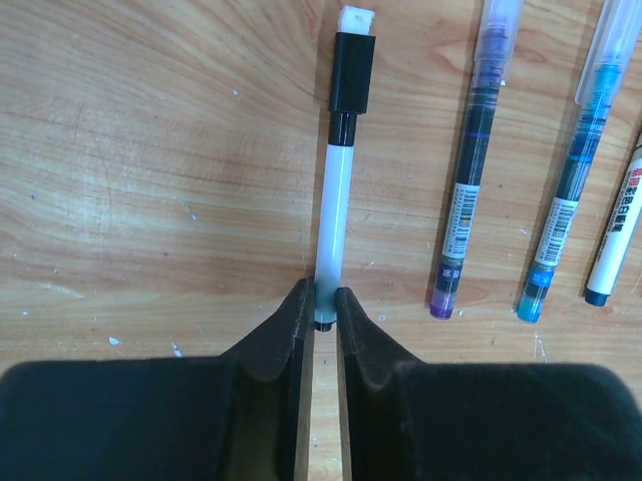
The distance between the camera and the surface at (499, 321) comes out to 19 cm.
The camera is separated from the surface at (280, 248) by 14 cm.
The surface at (555, 66) lies at a distance from the surface at (499, 321) of about 11 cm.
Looking at the surface at (555, 66) and the surface at (141, 87), what sits nearer the lens is the surface at (141, 87).
Relative to the camera, the surface at (355, 155) sits at a depth of 14 cm.
Seen from the camera, the surface at (262, 189) lies at a depth of 14 cm.
Along the camera's viewing axis, the surface at (374, 138) is 14 cm out.
